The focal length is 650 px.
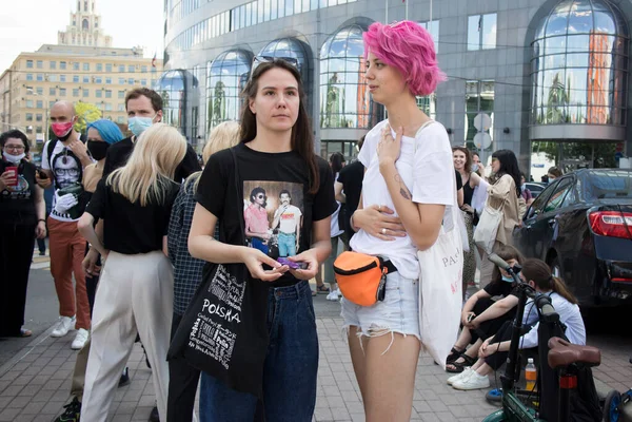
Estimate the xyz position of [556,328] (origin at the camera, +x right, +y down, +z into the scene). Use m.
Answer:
(1.21, 0.59, 3.28)

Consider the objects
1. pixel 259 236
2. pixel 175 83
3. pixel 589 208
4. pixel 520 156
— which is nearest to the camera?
pixel 259 236

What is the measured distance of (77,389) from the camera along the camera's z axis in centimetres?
430

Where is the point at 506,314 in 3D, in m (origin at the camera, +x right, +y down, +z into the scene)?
(1.63, 0.89, 5.61)

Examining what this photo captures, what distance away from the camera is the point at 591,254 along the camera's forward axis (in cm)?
630

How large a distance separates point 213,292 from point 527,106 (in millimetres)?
38587

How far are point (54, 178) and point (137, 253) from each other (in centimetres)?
280

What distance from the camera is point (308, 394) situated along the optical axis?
2691mm

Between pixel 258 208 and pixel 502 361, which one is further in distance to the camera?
pixel 502 361

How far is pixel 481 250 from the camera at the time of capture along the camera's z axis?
8.42 m

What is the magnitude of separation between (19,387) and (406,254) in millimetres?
3813

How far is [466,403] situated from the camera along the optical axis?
4.86 meters

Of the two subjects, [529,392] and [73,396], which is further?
[73,396]

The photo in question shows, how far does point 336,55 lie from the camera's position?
41.7m

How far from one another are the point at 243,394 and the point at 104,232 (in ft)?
5.98

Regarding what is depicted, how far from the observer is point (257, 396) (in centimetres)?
251

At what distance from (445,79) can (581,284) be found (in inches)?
174

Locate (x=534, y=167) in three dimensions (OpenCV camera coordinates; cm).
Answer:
(1287, -257, 3850)

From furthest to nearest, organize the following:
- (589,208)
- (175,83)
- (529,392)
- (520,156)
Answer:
(175,83), (520,156), (589,208), (529,392)

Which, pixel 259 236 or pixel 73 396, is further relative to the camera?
pixel 73 396

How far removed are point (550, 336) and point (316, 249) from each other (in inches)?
55.2

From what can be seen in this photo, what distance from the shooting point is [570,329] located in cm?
489

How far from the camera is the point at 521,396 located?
3643 mm
